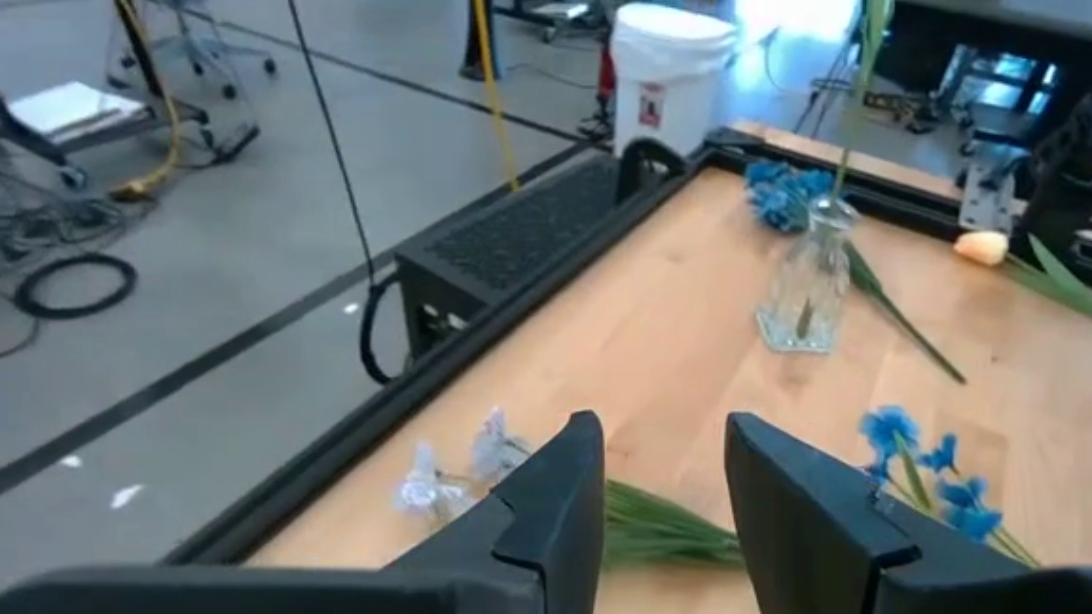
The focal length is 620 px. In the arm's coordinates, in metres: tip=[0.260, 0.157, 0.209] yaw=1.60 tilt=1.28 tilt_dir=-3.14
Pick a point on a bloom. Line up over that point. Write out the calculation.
Bloom: at (886, 425)
Where the gripper would land: below the image
Offset right in the image ≈ 0.198 m
Offset up in the image ≈ 0.232 m
Image right, in the arm's axes = (cos(yaw), sin(yaw)) = (cos(1.60), sin(1.60)) = (-0.029, 1.000)
Image up, in the arm's axes = (-sin(yaw), cos(yaw)) = (-1.000, -0.029)
Move = offset right × image right + offset up × image up = 0.198 × (-0.029, 1.000) + 0.232 × (-1.000, -0.029) = (-0.238, 0.191) m
Target = tip + move = (0.260, 0.157) + (-0.238, 0.191) = (0.022, 0.348) m
Distance to move = √((-0.238)² + 0.191²) = 0.305 m
Already lined up (within 0.02 m)? 0.305 ≥ 0.02, so no
